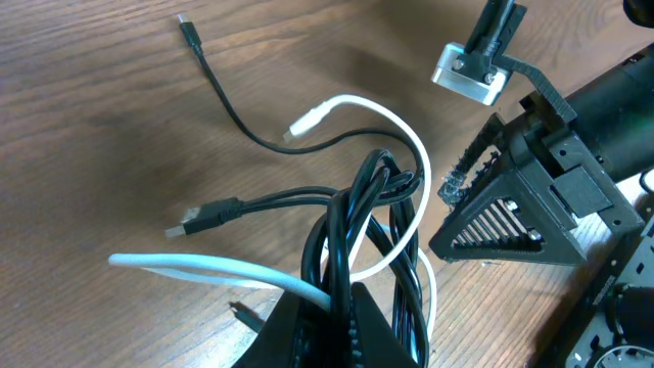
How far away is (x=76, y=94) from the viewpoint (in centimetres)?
25.0

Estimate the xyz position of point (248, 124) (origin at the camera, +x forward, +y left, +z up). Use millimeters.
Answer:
(288, 69, 52)

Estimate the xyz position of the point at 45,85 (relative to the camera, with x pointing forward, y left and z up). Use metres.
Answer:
(0.245, 0.212, 0.074)

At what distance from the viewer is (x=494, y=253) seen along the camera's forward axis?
193mm

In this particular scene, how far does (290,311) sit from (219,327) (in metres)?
0.195

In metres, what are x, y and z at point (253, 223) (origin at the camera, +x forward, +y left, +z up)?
(0.267, 0.060, -0.031)

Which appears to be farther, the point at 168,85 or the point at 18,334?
the point at 168,85

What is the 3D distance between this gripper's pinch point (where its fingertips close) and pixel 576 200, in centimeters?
14.6

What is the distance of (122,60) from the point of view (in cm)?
26.8

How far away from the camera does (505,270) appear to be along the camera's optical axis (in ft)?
1.091

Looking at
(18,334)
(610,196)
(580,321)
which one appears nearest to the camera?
(610,196)

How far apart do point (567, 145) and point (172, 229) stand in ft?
0.830

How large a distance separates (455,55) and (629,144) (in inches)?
3.93

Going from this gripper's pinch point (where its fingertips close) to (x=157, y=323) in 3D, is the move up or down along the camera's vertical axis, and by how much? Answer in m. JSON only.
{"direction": "down", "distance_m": 0.063}

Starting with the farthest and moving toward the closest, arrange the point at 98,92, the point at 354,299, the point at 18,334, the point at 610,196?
1. the point at 98,92
2. the point at 18,334
3. the point at 610,196
4. the point at 354,299

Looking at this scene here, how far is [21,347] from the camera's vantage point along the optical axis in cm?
20.3

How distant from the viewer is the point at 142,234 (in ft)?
0.785

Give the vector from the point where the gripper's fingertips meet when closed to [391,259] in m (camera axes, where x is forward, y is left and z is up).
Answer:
(0.044, -0.027, 0.003)

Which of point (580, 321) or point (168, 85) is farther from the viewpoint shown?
point (580, 321)

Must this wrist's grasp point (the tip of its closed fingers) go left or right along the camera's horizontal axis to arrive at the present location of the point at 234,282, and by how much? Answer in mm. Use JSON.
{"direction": "left", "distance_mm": 70}

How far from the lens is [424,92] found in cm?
36.0

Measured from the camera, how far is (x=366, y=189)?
0.355 ft

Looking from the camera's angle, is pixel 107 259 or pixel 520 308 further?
pixel 520 308

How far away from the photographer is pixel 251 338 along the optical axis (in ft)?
0.802

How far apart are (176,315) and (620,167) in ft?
0.942

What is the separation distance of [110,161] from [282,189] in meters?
0.130

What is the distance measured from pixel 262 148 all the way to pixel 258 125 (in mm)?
22
